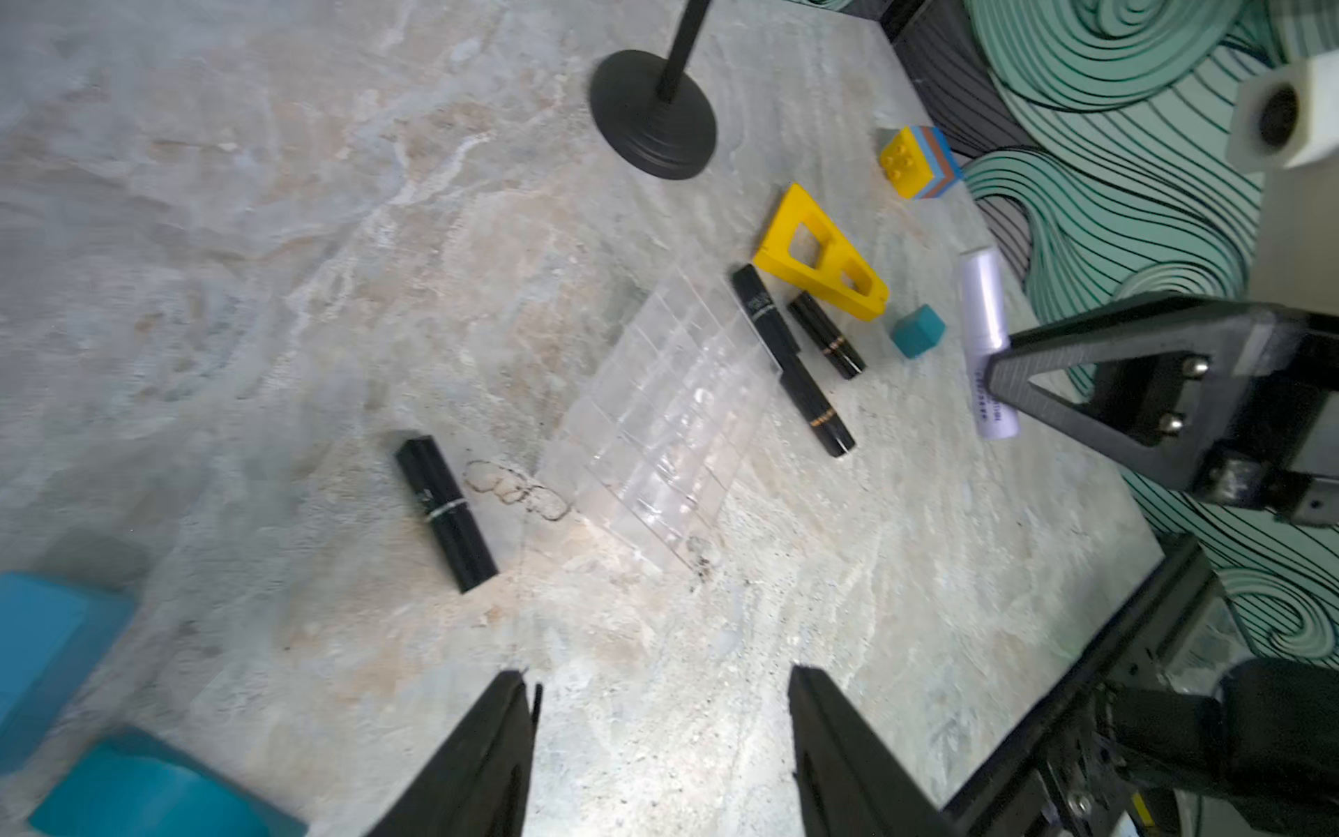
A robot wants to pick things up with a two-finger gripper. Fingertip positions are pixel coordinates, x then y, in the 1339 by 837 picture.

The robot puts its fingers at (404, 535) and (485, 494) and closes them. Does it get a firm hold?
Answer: Yes

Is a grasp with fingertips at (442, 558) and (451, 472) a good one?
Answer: No

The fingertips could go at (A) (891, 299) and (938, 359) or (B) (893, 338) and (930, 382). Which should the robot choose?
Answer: A

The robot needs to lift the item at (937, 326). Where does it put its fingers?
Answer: [[892, 315], [929, 356]]

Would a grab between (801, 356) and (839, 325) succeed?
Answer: Yes

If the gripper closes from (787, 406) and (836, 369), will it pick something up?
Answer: No

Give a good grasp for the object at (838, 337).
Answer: [[786, 296], [858, 380]]

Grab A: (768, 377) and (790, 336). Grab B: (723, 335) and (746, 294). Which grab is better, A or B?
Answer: A

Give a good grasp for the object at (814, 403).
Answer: [[770, 391], [808, 360]]

